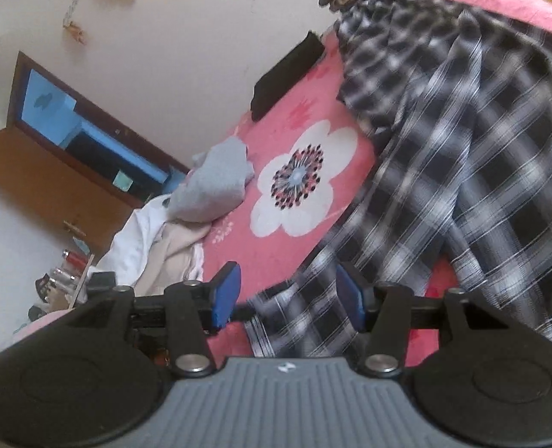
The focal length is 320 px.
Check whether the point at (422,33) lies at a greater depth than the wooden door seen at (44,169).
no

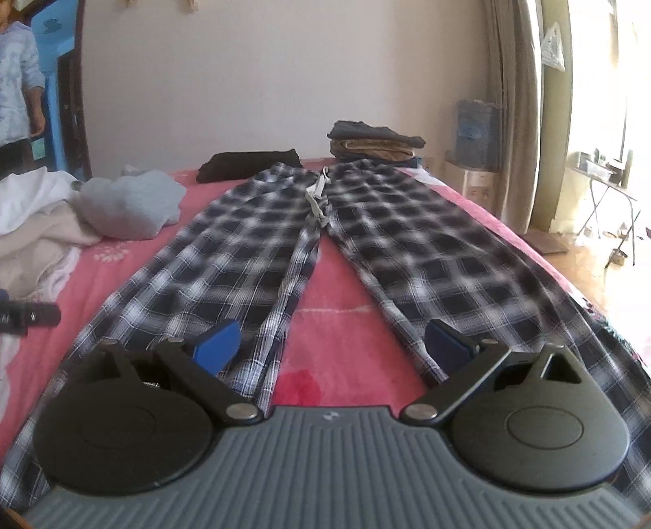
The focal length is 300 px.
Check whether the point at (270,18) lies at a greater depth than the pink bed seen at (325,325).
yes

